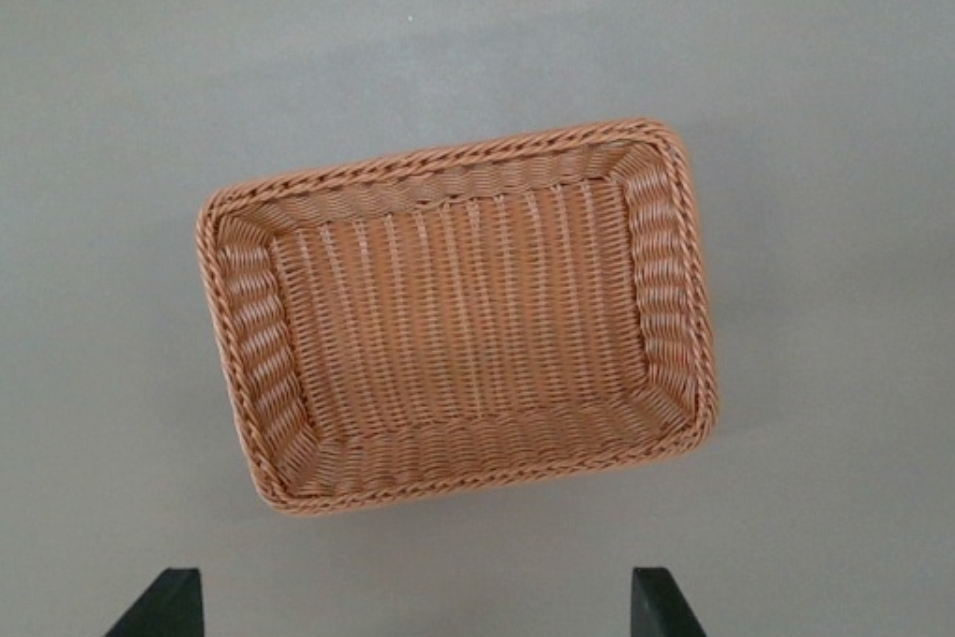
How long is the brown basket, as best you can tell?
=> about 33.9 cm
The brown basket — how wide is it in reality?
=> about 24.0 cm
Where along the depth axis is the brown basket, counting from the camera?
=> about 56.4 cm
